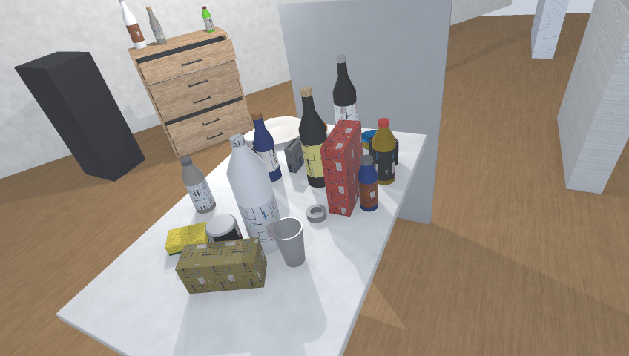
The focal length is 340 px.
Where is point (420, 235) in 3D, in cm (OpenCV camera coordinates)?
(52.6, 28.4, 168.8)

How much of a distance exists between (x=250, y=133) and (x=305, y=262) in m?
0.512

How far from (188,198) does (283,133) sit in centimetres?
44.2

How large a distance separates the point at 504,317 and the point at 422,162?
691mm

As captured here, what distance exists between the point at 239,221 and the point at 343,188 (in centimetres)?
31.6

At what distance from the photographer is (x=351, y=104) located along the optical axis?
1.109m

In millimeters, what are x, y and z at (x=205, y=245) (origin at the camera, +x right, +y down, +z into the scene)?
(-247, 154, 775)

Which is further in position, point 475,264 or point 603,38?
point 603,38

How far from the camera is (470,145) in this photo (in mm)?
2229

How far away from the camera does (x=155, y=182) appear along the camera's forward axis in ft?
7.828

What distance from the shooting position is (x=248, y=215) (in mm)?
774

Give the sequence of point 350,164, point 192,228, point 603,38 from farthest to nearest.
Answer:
point 603,38, point 192,228, point 350,164

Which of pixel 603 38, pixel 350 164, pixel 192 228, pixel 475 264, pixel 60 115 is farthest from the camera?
pixel 60 115

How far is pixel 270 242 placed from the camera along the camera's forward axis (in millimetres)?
831

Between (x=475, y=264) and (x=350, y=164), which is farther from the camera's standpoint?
(x=475, y=264)

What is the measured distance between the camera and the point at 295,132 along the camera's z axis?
131.2 cm

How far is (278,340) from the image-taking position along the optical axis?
671 mm

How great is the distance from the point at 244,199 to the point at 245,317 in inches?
9.77

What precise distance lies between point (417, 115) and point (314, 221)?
755mm

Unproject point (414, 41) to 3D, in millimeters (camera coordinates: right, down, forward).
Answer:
(363, -496, 1243)

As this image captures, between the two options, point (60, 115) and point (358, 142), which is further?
point (60, 115)

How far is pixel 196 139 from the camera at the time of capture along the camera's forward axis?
260.3cm

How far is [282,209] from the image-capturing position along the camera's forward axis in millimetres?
977
